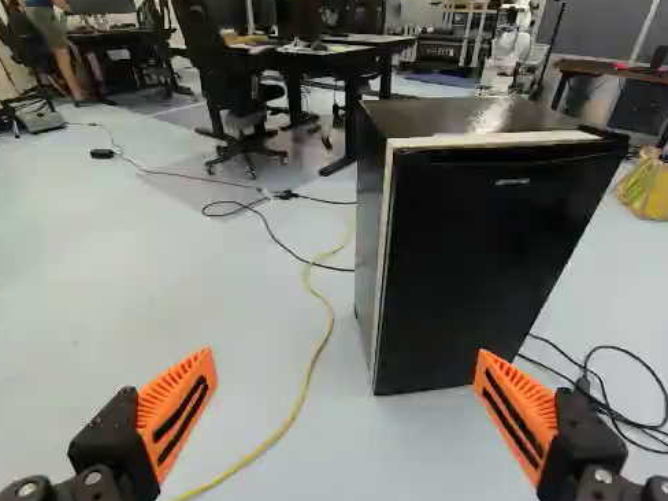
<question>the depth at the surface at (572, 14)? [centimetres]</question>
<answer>approximately 285 centimetres</answer>
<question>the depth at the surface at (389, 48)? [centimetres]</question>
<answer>approximately 225 centimetres</answer>
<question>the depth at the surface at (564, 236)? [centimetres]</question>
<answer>approximately 74 centimetres</answer>
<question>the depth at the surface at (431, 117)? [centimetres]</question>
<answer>approximately 79 centimetres</answer>
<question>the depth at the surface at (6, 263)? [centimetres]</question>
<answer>approximately 174 centimetres</answer>
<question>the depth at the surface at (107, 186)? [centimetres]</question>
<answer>approximately 251 centimetres</answer>
